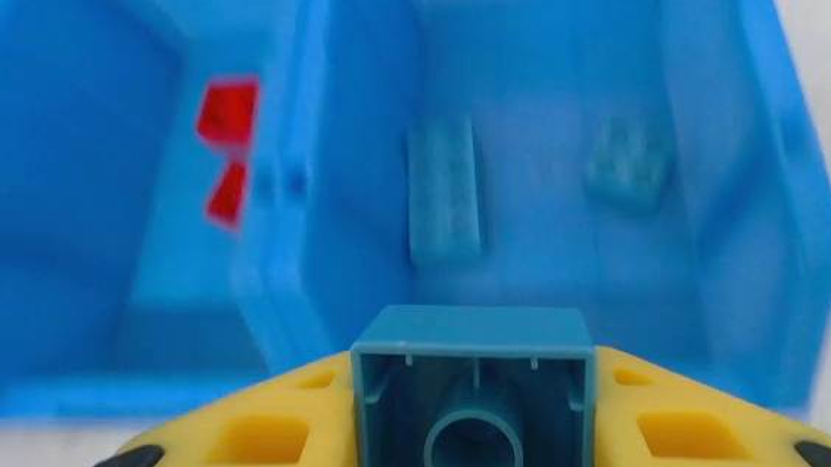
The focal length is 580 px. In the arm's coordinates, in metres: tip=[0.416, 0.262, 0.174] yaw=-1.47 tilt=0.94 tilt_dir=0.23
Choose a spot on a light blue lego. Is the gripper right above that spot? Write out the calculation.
Light blue lego: pixel (475, 397)
Going straight down, the gripper lands at: (473, 382)
Error right in the picture ≈ 0.004 m
Error up in the picture ≈ -0.003 m
Picture right, in the arm's axes = (cos(yaw), sin(yaw)) = (cos(-1.47), sin(-1.47)) = (0.101, -0.995)
Picture up, in the arm's axes = (-sin(yaw), cos(yaw)) = (0.995, 0.101)
Move = error right × picture right + error up × picture up = 0.004 × (0.101, -0.995) + (-0.003) × (0.995, 0.101) = (-0.003, -0.004) m
Goal = tip + move = (0.416, 0.262) + (-0.003, -0.004) = (0.413, 0.258) m
Length of the move = √((-0.003)² + (-0.004)²) = 0.005 m
Lined up (within 0.02 m)? 0.005 < 0.02, so yes
